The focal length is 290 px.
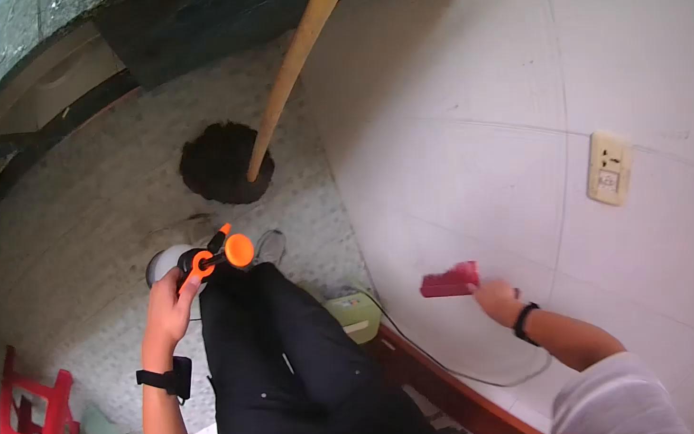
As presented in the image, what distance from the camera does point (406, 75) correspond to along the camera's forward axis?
1.917ft

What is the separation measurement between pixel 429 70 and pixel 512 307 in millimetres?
518

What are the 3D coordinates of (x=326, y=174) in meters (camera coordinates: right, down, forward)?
(-0.079, -0.165, 1.123)

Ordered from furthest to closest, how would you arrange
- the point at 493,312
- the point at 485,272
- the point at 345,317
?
the point at 345,317 > the point at 485,272 > the point at 493,312

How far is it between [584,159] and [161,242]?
110.2cm

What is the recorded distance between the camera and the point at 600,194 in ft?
1.072

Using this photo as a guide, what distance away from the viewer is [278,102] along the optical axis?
455mm

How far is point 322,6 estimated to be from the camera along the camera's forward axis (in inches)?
10.43

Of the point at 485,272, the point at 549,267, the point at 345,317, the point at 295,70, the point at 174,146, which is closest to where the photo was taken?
the point at 295,70

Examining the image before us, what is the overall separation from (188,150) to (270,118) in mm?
469

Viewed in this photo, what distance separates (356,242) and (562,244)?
89.8 centimetres

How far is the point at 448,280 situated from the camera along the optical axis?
2.492 feet

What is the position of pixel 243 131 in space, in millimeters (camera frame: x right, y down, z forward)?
(-326, -265, 841)

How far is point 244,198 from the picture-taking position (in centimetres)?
91.0

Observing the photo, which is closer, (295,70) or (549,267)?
(295,70)

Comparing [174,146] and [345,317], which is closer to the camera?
[174,146]

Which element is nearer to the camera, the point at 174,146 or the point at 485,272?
the point at 485,272

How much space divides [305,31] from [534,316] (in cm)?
55.9

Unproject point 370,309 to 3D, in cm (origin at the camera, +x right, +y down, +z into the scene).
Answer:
(8.9, 36.1, 109.2)

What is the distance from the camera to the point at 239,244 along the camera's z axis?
1.200 ft

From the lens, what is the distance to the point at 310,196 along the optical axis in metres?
1.109

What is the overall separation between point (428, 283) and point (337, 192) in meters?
0.523

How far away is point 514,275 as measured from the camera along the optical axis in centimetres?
58.7
